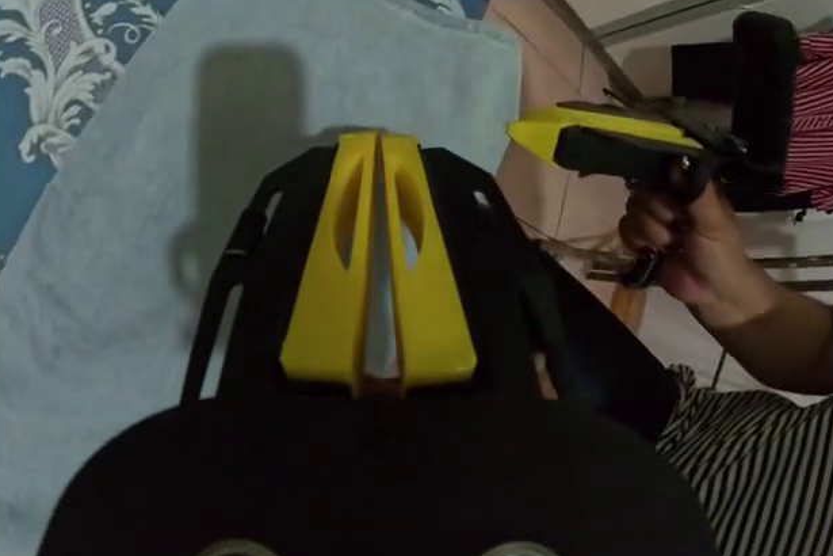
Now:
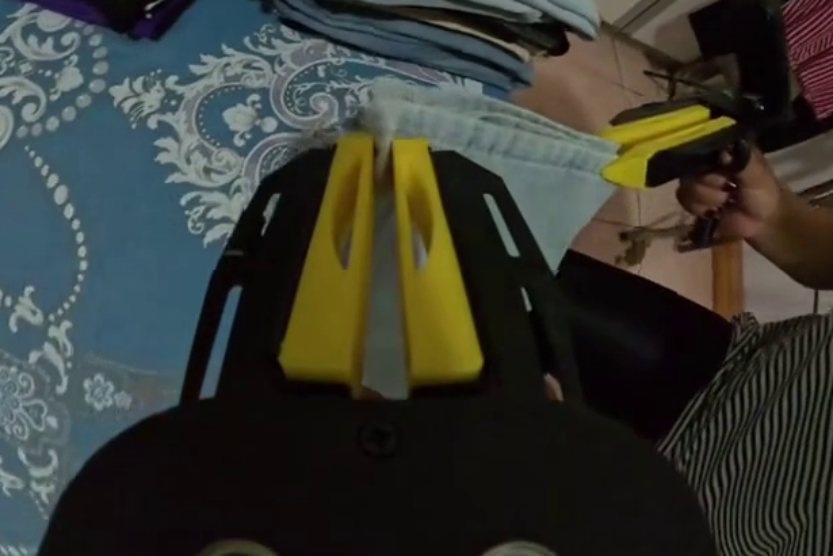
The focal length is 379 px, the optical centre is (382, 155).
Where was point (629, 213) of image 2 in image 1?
[544, 216]
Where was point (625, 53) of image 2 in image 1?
[590, 64]
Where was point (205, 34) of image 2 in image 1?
out of view
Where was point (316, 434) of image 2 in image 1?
on the gripper
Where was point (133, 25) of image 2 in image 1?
out of view
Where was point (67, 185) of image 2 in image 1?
out of view
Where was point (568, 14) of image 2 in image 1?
out of view
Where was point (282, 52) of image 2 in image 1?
out of view
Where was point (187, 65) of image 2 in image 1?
out of view
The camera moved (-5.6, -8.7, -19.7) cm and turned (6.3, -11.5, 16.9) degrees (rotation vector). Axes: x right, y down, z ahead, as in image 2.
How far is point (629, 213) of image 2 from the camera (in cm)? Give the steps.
In image 1: (544, 216)
Lens distortion: too large to triangulate
Depth ≈ 158.8 cm
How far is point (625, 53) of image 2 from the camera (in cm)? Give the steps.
In image 1: (590, 64)
Lens distortion: too large to triangulate
Depth ≈ 193.9 cm
